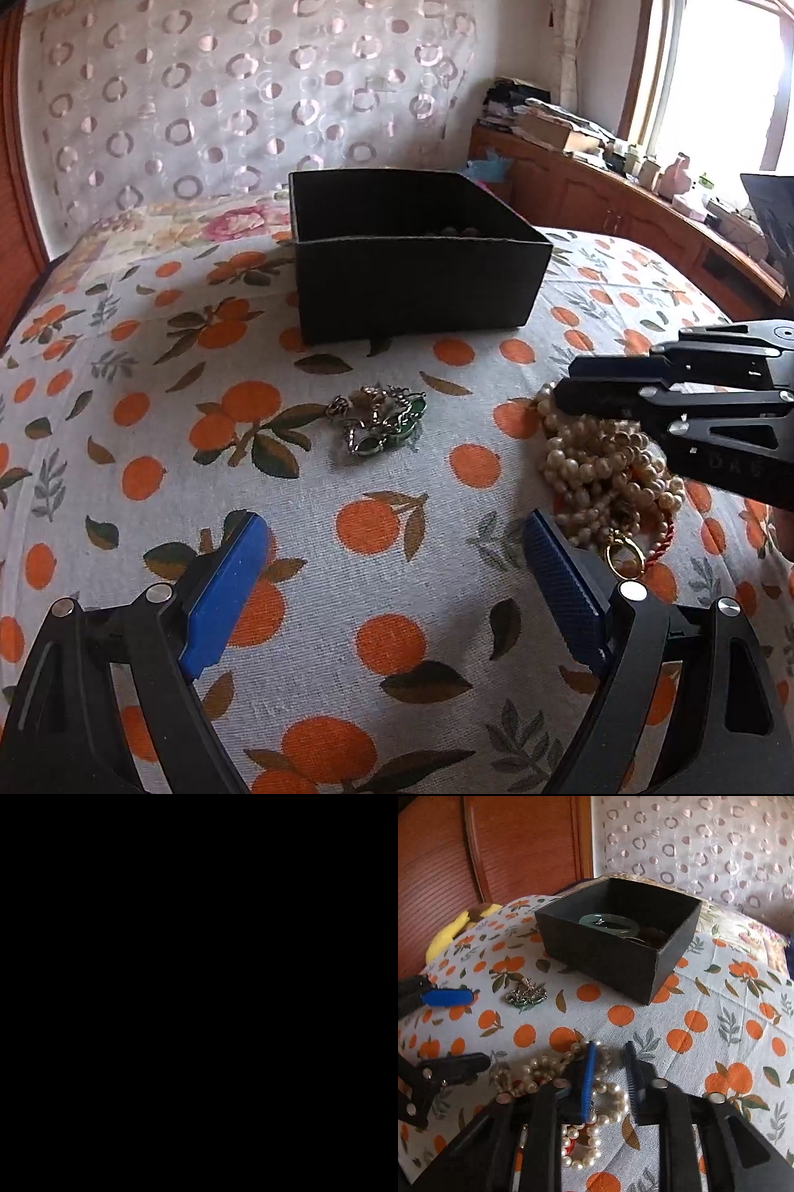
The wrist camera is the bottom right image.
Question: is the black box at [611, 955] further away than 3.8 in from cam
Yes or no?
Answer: Yes

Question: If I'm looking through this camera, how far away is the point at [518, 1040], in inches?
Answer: 5.5

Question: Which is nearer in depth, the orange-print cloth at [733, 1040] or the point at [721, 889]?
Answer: orange-print cloth at [733, 1040]

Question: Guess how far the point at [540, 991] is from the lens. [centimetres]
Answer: 16.9

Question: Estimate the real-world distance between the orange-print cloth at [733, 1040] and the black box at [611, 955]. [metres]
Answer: 0.120

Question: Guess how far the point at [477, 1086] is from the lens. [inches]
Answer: 4.5

